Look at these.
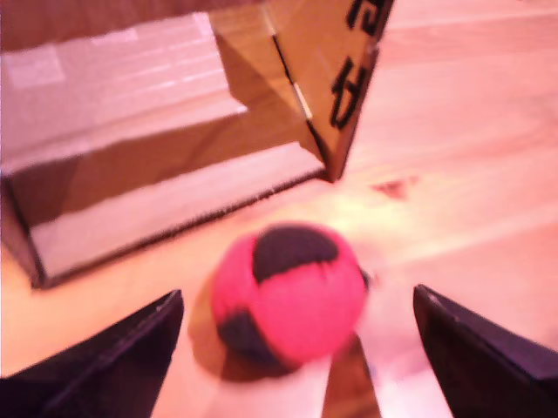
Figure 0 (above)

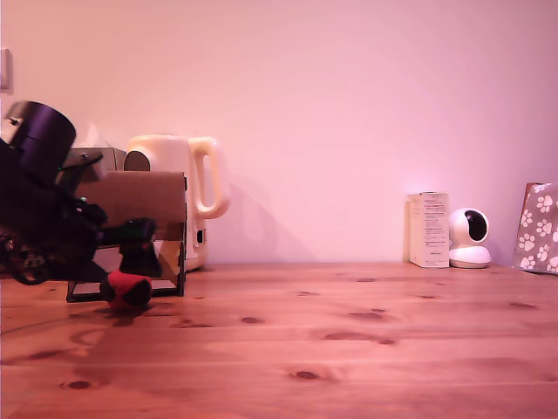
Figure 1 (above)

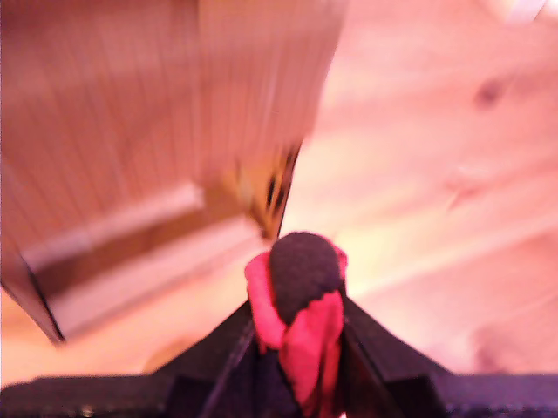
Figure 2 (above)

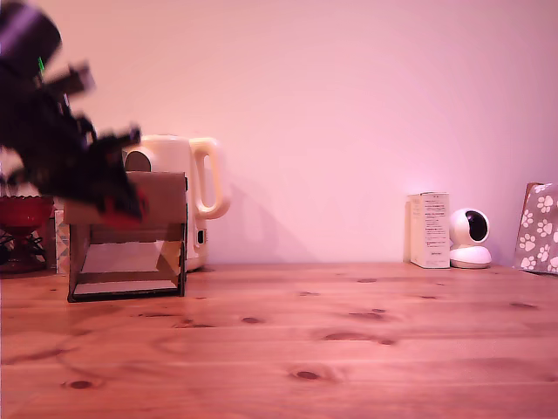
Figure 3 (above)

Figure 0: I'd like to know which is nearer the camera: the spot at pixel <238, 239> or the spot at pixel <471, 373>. The spot at pixel <471, 373>.
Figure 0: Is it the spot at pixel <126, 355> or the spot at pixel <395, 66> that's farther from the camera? The spot at pixel <395, 66>.
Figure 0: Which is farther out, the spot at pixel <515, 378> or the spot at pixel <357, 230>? The spot at pixel <357, 230>.
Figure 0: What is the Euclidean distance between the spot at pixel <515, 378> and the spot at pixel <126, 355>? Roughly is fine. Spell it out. Eight centimetres.
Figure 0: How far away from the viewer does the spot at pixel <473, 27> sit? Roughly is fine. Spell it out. Thirty-two centimetres.
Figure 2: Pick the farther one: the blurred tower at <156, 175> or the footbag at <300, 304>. The blurred tower.
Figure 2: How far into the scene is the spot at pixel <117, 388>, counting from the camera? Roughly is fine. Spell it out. Six centimetres.
